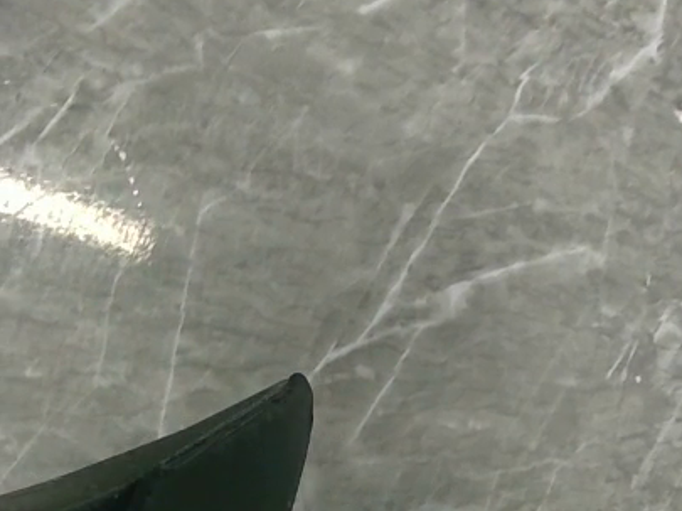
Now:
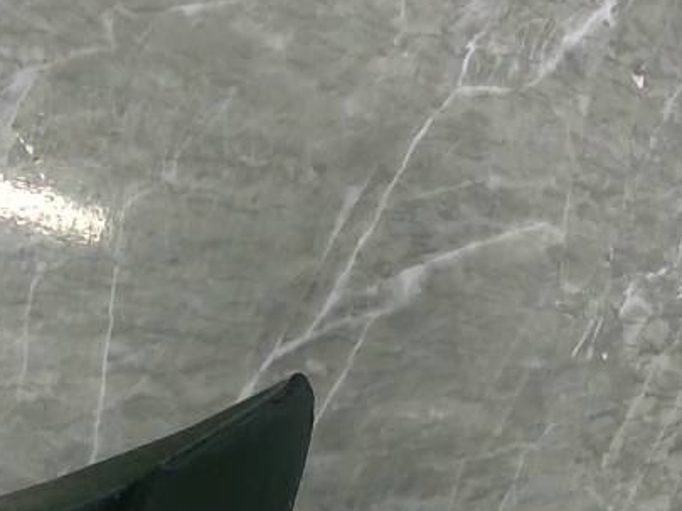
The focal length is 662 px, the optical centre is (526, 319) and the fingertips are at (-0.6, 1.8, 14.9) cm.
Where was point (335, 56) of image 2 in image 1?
[399, 81]
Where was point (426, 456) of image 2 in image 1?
[464, 465]
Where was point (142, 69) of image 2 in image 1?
[225, 87]
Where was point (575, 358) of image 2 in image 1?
[609, 379]
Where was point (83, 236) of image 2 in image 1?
[163, 237]
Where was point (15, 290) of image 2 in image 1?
[100, 283]
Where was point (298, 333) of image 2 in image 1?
[351, 339]
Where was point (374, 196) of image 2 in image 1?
[427, 213]
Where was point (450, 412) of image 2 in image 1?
[488, 424]
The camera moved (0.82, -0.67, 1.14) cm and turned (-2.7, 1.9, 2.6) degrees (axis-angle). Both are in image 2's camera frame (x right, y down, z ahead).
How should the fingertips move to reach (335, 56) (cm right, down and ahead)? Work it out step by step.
Match in image 1: (399, 81)
Lens distortion: small
Corrected for the turn = (399, 81) rotated by (2.7, -1.9, -2.6) degrees = (362, 50)
Parallax in x = 362 - 335 = 27 px
Pixels from centre = 362 - 526 = -164 px
Depth = (focal length × move right - pixels from centre × move ahead) / parallax = (662 × 0.82 - (-164) × 1.14) / 27 = (542.84 - (-186.96)) / 27 = 729.8 / 27 = 27.0 cm
Right of the camera = (x - centre x) × depth / focal length = (335 - 526) × 27.0 / 662 = -7.8 cm
Down from the camera = (y - centre y) × depth / focal length = (56 - 319) × 27.0 / 662 = -10.7 cm
From the fingertips = (right, down, depth) - fingertips = (-7.8, -10.7, 27.0) - (-0.6, 1.8, 14.9) = (-7.2, -12.5, 12.1) cm
If I closed now, would that point be between the fingertips? no
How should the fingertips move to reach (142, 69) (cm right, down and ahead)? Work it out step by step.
Match in image 1: (225, 87)
Lens distortion: small
Corrected for the turn = (225, 87) rotated by (2.7, -1.9, -2.6) degrees = (181, 62)
Parallax in x = 181 - 142 = 39 px
Pixels from centre = 181 - 526 = -345 px
Depth = (focal length × move right - pixels from centre × move ahead) / parallax = (662 × 0.82 - (-345) × 1.14) / 39 = (542.84 - (-393.3)) / 39 = 936.14 / 39 = 24.0 cm
Right of the camera ≈ -14.1 cm
Down from the camera ≈ -9.2 cm
From the fingertips = (right, down, depth) - fingertips = (-14.1, -9.2, 24.0) - (-0.6, 1.8, 14.9) = (-13.5, -11.0, 9.1) cm
If I closed now, would that point be between the fingertips? no
